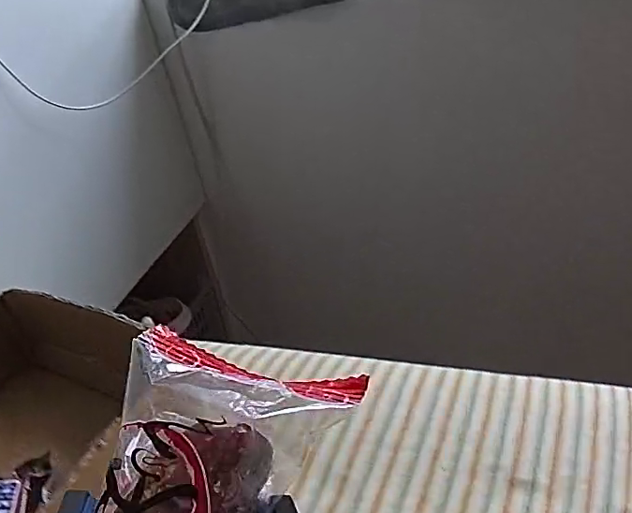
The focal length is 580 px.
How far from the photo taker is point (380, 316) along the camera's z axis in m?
0.825

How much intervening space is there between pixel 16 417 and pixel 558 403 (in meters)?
0.306

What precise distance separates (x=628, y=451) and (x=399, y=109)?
49.7 cm

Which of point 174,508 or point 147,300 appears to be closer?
point 174,508

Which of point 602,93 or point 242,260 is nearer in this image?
point 602,93

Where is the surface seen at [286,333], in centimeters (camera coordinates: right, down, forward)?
(-4.6, 12.2, 91.1)

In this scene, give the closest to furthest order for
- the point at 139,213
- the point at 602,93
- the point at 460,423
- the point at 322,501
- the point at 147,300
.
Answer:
the point at 322,501, the point at 460,423, the point at 602,93, the point at 139,213, the point at 147,300

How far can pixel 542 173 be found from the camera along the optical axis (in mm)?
639

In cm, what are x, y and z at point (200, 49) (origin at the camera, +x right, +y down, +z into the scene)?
(-13.2, -26.8, 69.6)

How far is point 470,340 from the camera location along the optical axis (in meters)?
0.789

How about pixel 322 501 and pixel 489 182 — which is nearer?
pixel 322 501

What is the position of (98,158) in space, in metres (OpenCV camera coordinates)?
(-0.235, -0.115, 0.606)

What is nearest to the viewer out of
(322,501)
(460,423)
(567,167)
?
(322,501)

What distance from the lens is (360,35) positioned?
629 mm

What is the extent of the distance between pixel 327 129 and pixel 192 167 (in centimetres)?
21.1

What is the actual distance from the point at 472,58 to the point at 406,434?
47.1 centimetres

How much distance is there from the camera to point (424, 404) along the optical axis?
281 mm

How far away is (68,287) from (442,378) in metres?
0.421

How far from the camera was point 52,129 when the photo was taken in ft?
1.757

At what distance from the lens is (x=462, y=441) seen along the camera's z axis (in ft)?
0.850

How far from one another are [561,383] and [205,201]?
63.3 cm

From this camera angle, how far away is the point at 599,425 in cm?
25.3

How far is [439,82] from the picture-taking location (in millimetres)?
628
